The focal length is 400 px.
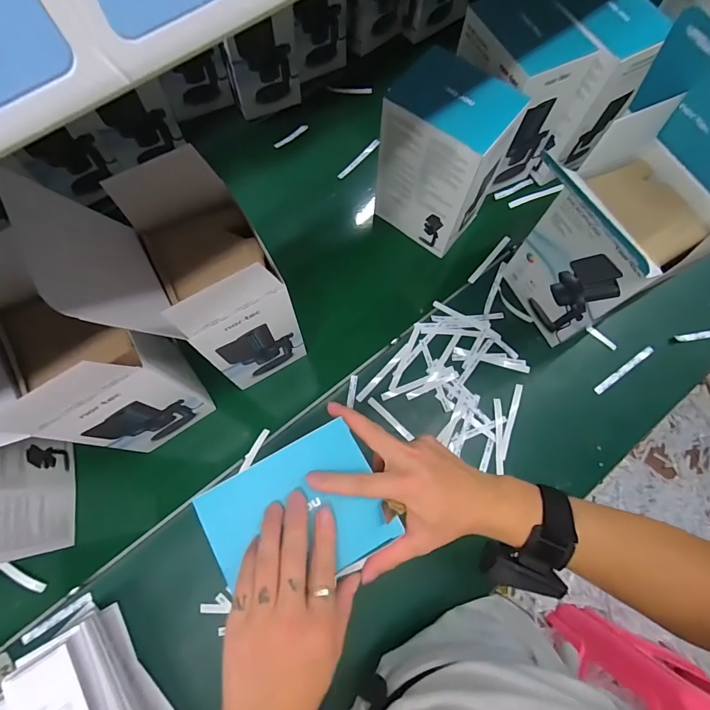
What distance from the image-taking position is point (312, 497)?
0.353 metres

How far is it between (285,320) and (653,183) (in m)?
0.484

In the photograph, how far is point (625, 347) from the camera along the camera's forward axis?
2.084ft

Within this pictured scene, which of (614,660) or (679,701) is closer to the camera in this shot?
(679,701)

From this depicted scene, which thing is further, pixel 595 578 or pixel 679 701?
pixel 679 701

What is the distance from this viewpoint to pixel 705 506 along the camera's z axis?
1.235 metres

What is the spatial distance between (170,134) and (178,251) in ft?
1.200

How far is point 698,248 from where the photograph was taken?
1.293 feet

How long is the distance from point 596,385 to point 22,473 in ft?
2.598

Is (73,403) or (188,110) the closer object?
(73,403)

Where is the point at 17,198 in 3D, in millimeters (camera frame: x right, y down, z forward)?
(-258, -119, 309)

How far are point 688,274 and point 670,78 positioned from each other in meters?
0.356

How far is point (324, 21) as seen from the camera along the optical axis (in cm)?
71.0

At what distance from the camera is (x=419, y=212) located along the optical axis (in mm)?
638

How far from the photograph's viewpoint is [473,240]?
30.14 inches

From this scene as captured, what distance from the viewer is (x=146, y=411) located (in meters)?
0.480

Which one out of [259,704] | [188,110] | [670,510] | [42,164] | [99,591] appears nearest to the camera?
[259,704]

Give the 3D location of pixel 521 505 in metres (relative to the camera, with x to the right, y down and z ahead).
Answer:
(0.143, 0.129, 0.346)

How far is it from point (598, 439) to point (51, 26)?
0.696m

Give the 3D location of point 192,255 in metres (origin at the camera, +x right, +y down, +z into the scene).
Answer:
(-0.175, -0.107, 0.433)

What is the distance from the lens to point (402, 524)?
0.349 metres

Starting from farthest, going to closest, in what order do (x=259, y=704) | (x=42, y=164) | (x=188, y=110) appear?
(x=188, y=110), (x=42, y=164), (x=259, y=704)

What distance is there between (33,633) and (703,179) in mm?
956
